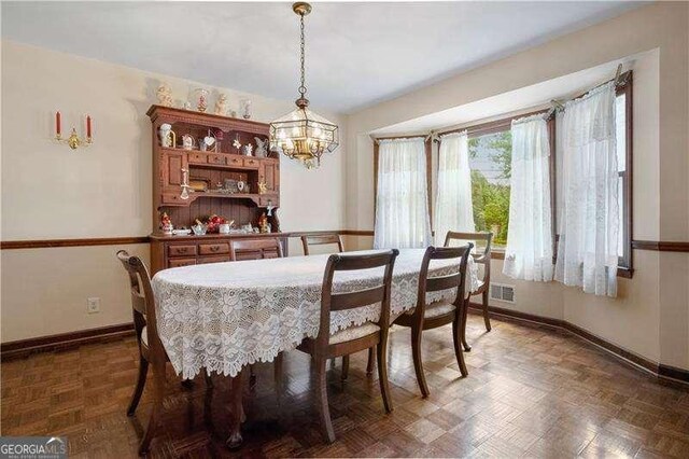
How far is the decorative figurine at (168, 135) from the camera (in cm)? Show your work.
Opposite edges: (165, 123), (170, 147)
True size ≈ 22.9 cm
Size in the image = √((170 - 165)² + (147 - 123)²) = 25 px
Focal length ≈ 360 px
Distance = focal length × true size / size in the image = 360 × 22.9 / 25 = 329.8 cm
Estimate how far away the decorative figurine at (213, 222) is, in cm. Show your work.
Opposite edges: (203, 223), (227, 223)
True size ≈ 25.1 cm
Size in the image = 227 - 203 = 24 px
Distance = focal length × true size / size in the image = 360 × 25.1 / 24 = 376.5 cm
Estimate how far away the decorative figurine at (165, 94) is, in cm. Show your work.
Opposite edges: (164, 84), (164, 106)
True size ≈ 20.5 cm
Size in the image = 106 - 84 = 22 px
Distance = focal length × true size / size in the image = 360 × 20.5 / 22 = 335.5 cm
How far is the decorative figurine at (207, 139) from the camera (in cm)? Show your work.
Opposite edges: (207, 129), (207, 150)
True size ≈ 21.4 cm
Size in the image = 150 - 129 = 21 px
Distance = focal length × true size / size in the image = 360 × 21.4 / 21 = 366.9 cm
